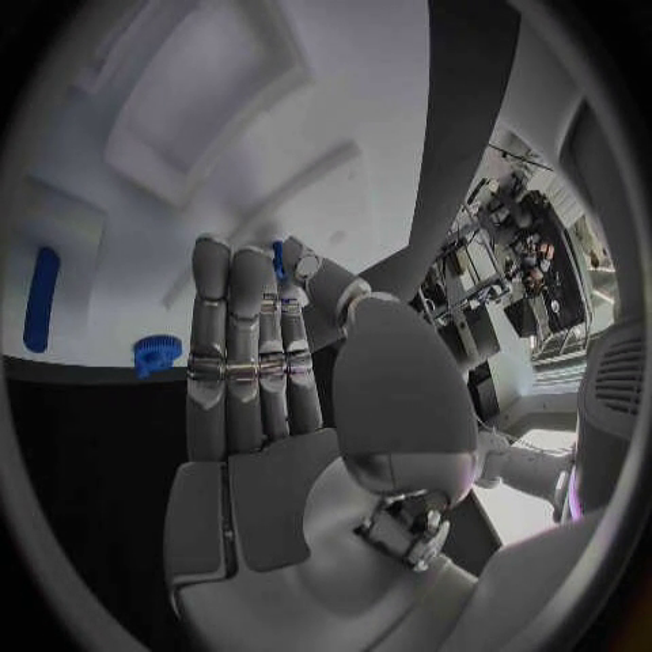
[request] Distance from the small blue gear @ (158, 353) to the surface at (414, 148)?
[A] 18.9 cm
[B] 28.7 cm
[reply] [B] 28.7 cm
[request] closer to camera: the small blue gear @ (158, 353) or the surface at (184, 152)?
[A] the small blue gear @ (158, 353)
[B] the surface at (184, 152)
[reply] [B] the surface at (184, 152)
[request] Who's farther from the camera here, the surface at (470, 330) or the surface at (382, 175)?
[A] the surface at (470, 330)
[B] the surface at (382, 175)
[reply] [A] the surface at (470, 330)
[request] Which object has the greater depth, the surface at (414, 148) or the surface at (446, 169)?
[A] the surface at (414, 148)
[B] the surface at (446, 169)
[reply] [B] the surface at (446, 169)
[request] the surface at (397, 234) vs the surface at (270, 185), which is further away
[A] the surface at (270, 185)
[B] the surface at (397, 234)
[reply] [B] the surface at (397, 234)
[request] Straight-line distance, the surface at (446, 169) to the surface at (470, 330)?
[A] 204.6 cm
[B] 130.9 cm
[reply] [B] 130.9 cm
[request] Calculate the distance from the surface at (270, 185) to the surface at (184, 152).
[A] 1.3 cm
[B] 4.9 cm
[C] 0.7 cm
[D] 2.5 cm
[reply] [B] 4.9 cm
